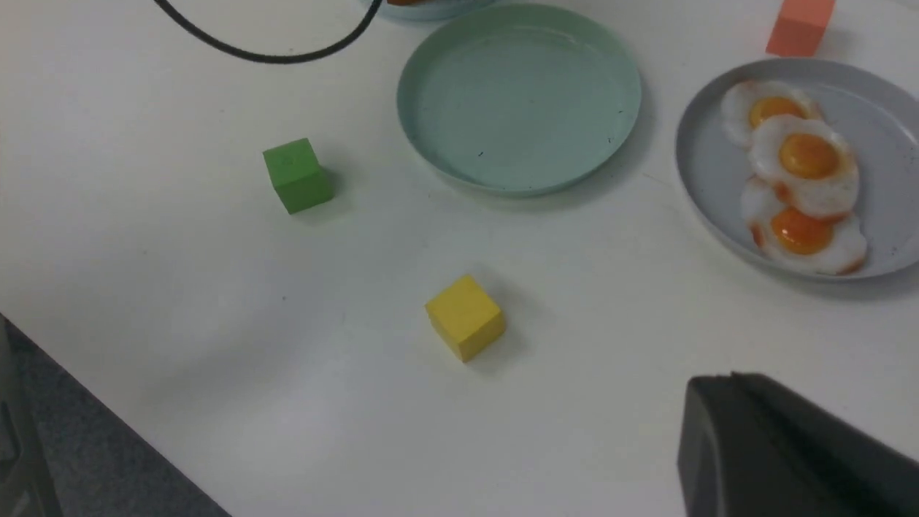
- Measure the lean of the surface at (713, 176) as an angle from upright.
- 88°
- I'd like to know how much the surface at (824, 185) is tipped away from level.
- 8°
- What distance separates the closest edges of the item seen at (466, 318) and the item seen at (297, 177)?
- 5.2 inches
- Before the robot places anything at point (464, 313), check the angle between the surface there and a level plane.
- 0°
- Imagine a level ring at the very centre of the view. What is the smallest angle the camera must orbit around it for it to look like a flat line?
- 60°
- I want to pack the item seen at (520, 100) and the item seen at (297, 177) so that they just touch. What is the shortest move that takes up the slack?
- 2.8 inches
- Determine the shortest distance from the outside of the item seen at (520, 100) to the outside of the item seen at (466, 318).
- 3.4 inches
